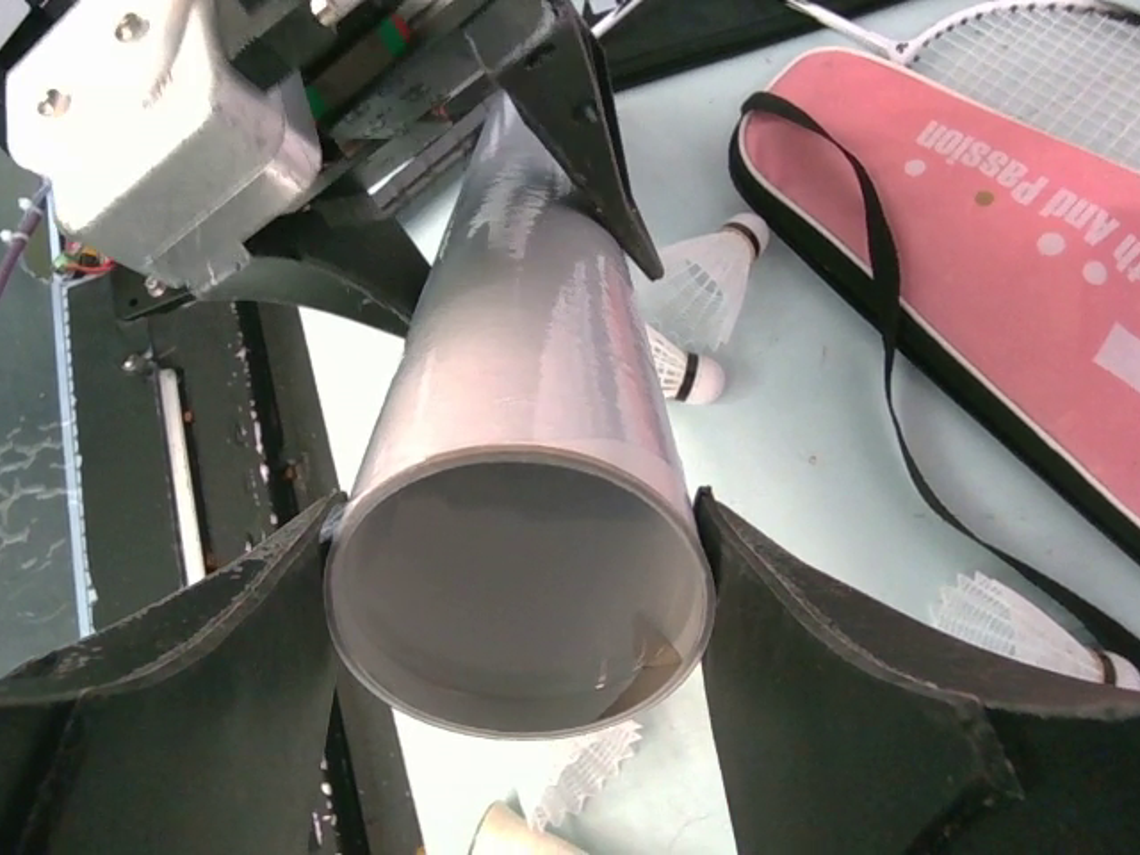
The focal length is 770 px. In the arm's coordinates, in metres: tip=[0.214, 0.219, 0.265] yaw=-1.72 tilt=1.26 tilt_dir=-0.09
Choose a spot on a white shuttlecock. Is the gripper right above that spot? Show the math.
White shuttlecock: at (982, 613)
Where the gripper would land: (521, 514)
Gap right in the picture ≈ 0.165 m
Gap up in the picture ≈ 0.007 m (measured in the arm's xy plane; from this camera angle, the point appears below the landing spot)
Picture right, in the arm's axes = (cos(yaw), sin(yaw)) = (cos(-1.72), sin(-1.72)) = (-0.149, -0.989)
Picture up, in the arm's axes = (-sin(yaw), cos(yaw)) = (0.989, -0.149)
Move = gap right × picture right + gap up × picture up = 0.165 × (-0.149, -0.989) + 0.007 × (0.989, -0.149) = (-0.018, -0.164) m
New position = tip + move = (0.214, 0.219) + (-0.018, -0.164) = (0.196, 0.055) m
Length of the move = √((-0.018)² + (-0.164)²) = 0.165 m
Lined up (within 0.02 m)? 0.165 ≥ 0.02, so no
